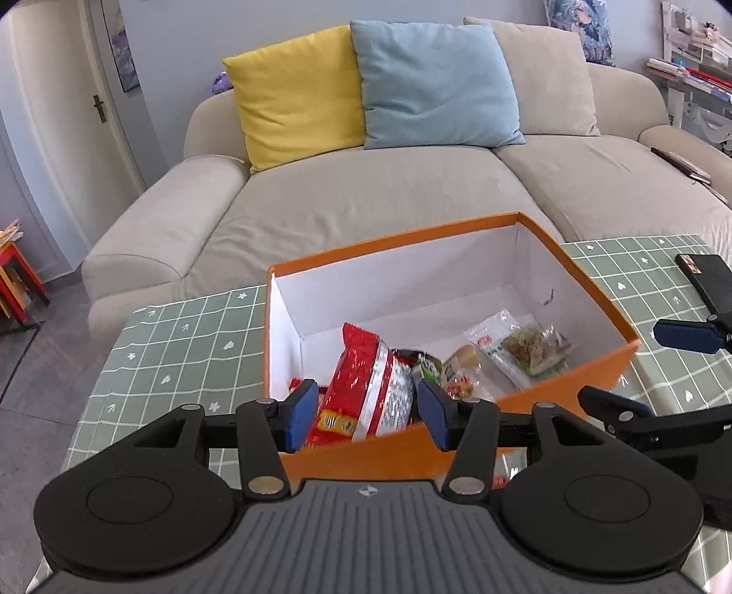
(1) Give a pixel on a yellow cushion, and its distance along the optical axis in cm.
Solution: (298, 92), 81.2 cm
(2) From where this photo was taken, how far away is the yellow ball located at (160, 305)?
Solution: Not in frame
